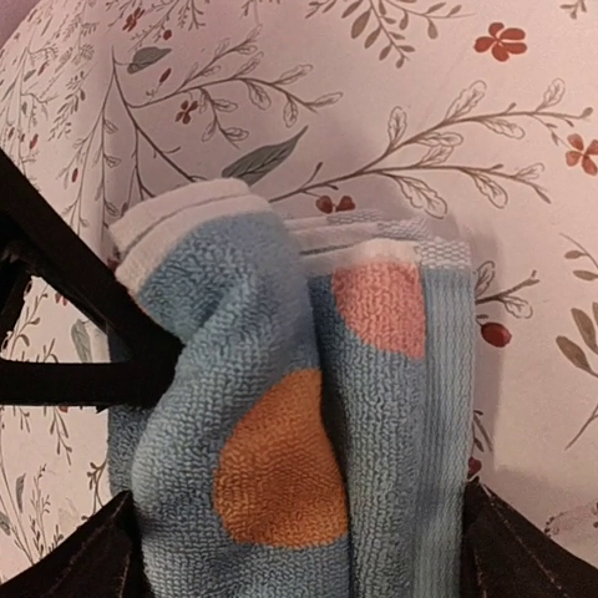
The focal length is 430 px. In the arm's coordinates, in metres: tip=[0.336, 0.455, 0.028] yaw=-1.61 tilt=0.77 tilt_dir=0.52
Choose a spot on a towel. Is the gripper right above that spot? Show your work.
Towel: at (232, 467)
Spot straight below the gripper: (302, 513)
Gap right in the image: about -0.002 m
Gap up in the image: about 0.016 m
Image right, in the arm's axes = (cos(yaw), sin(yaw)) = (cos(-1.61), sin(-1.61)) = (-0.039, -0.999)
Image up, in the arm's axes = (-sin(yaw), cos(yaw)) = (0.999, -0.039)
Move = gap right * image right + gap up * image up = -0.002 * (-0.039, -0.999) + 0.016 * (0.999, -0.039) = (0.016, 0.001) m
Target = tip + move = (0.336, 0.455) + (0.016, 0.001) = (0.352, 0.456) m
Distance to move = sqrt(0.016^2 + 0.001^2) = 0.016 m
Lined up (within 0.02 m)? 0.016 < 0.02, so yes
